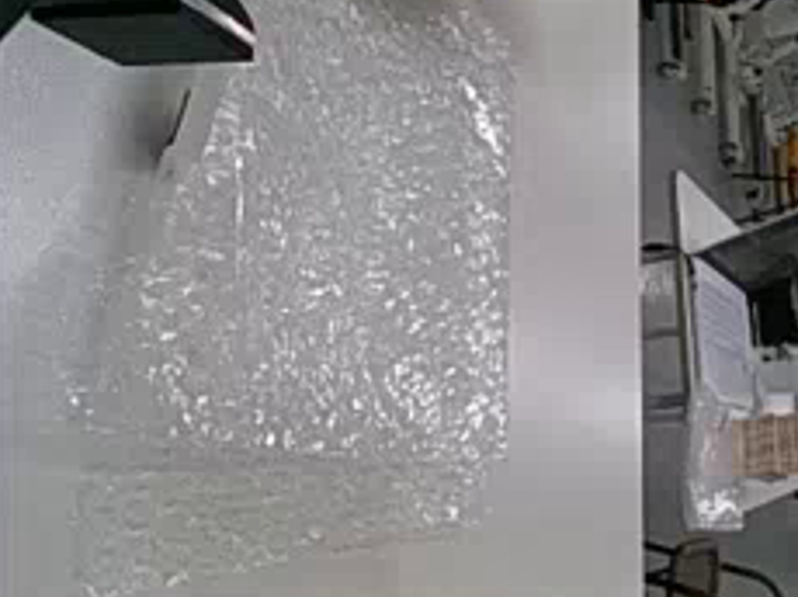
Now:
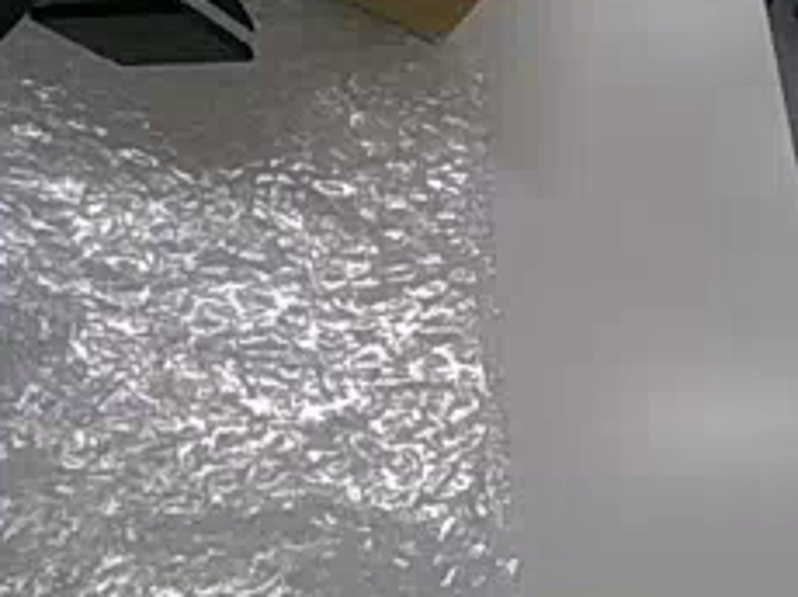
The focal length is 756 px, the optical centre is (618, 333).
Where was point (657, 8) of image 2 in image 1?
[580, 25]
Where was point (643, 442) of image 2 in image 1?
[544, 319]
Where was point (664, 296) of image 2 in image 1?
[563, 231]
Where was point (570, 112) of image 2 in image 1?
[530, 92]
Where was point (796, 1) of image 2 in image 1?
out of view
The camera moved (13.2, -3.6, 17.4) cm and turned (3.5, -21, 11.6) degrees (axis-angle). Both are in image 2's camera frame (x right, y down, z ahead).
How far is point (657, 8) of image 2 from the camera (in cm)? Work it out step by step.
Match in image 1: (580, 25)
Lens distortion: small
With the camera's turn undone = (580, 25) rotated by (-3.5, 21, -11.6) degrees = (802, 54)
Disparity in x = 802 − 657 = 145 px
Pixels from centre = 802 − 618 = 184 px
Depth = (focal length × move right − pixels from centre × move ahead) ÷ disparity = (756 × 13.2 − 184 × 17.4) ÷ 145 = (9979.2 − 3201.6) ÷ 145 = 6777.6 ÷ 145 = 46.7 cm
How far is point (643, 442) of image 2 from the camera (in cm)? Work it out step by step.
Match in image 1: (544, 319)
Lens distortion: small
With the camera's turn undone = (544, 319) rotated by (-3.5, 21, -11.6) degrees = (828, 352)
Disparity in x = 828 − 643 = 185 px
Pixels from centre = 828 − 618 = 210 px
Depth = (focal length × move right − pixels from centre × move ahead) ÷ disparity = (756 × 13.2 − 210 × 17.4) ÷ 185 = (9979.2 − 3654) ÷ 185 = 6325.2 ÷ 185 = 34.2 cm
